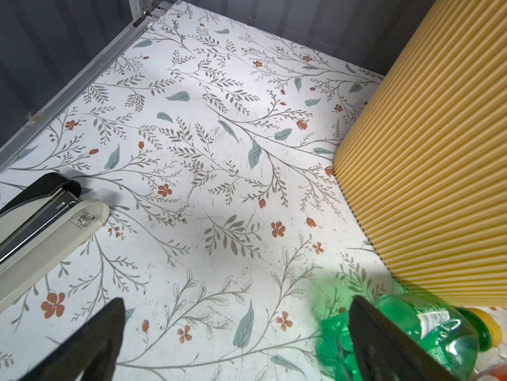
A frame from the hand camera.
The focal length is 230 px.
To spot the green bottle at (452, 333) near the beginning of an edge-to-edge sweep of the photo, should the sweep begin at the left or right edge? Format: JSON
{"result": "right"}

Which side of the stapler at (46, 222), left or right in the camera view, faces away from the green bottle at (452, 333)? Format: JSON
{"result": "left"}

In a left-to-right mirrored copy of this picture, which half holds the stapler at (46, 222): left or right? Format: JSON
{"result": "right"}

